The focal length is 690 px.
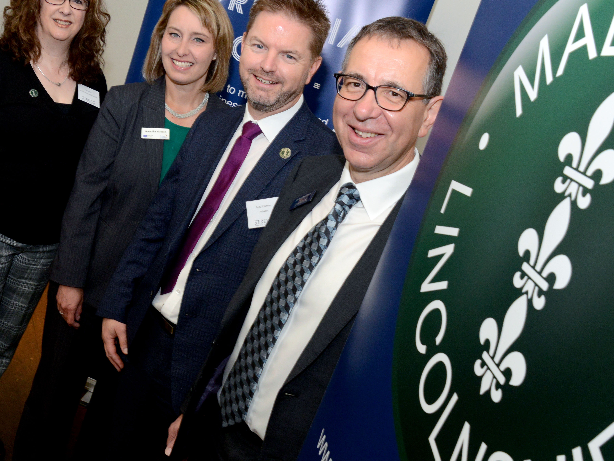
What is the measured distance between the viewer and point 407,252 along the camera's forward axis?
1.14m

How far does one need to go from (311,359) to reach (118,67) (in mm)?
4361

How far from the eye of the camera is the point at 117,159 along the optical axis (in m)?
2.18

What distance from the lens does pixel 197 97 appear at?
2.31 metres

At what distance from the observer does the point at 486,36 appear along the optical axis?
3.67 feet

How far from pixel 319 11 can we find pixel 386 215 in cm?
91

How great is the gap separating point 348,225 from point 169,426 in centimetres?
98

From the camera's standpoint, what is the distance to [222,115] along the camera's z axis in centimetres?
215

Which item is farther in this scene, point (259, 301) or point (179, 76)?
point (179, 76)

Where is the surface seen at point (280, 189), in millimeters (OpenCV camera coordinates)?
(-79, -115, 1952)

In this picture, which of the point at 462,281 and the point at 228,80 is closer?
the point at 462,281

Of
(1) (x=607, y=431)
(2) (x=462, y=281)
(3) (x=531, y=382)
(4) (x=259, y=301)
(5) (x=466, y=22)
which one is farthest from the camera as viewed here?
(5) (x=466, y=22)

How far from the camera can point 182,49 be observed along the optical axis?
221 centimetres

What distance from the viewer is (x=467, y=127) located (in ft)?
3.50

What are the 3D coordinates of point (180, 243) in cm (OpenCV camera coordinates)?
(-39, 4, 208)

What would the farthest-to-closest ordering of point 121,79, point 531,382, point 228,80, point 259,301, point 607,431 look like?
point 121,79, point 228,80, point 259,301, point 531,382, point 607,431

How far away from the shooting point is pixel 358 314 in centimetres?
133

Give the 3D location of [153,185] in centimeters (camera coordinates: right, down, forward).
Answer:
(-50, -15, 220)

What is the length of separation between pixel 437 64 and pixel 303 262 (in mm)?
510

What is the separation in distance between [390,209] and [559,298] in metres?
0.80

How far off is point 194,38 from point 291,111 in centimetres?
45

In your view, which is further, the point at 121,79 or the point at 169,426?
the point at 121,79

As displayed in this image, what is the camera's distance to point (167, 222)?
83.2 inches
